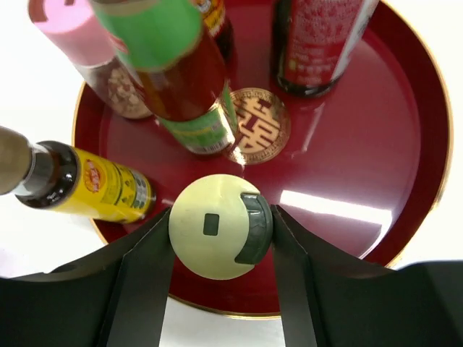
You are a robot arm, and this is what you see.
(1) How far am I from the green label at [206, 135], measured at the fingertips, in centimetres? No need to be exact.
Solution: 6
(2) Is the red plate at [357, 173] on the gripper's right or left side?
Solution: right
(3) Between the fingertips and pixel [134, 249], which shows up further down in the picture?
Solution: pixel [134, 249]
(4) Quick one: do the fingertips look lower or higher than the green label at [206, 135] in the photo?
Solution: lower
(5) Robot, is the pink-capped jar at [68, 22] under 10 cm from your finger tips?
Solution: no
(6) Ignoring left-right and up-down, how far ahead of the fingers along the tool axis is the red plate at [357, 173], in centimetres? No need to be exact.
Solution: 7
